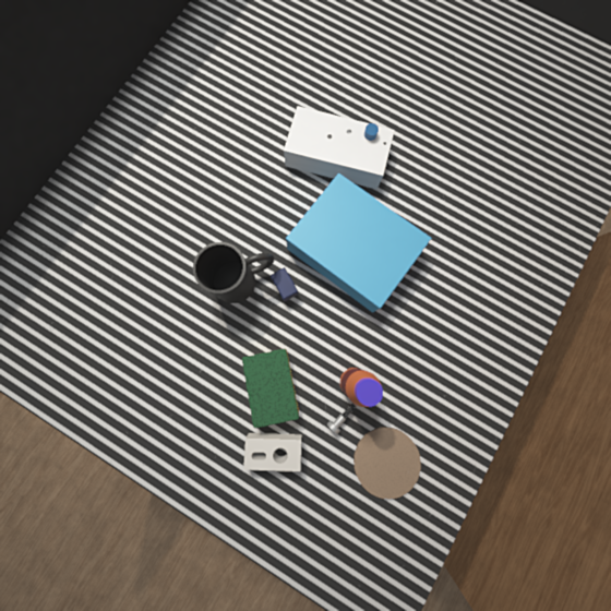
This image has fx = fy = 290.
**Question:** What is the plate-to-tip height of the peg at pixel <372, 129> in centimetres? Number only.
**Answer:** 1.1

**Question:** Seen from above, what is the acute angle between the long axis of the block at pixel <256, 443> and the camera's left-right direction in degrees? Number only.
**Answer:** 2

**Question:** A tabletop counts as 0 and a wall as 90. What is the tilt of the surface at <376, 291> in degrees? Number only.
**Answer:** 0

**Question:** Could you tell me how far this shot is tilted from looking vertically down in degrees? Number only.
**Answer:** 8

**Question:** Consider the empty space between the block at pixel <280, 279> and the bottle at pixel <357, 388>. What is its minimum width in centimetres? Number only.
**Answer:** 13.3

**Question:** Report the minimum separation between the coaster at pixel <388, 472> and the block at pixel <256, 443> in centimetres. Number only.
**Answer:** 7.5

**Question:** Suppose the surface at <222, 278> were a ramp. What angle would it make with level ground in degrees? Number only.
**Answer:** 1

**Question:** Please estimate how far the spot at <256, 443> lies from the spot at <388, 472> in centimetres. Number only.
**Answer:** 18.8

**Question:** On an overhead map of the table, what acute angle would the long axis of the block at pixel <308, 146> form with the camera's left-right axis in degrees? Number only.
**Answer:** 15

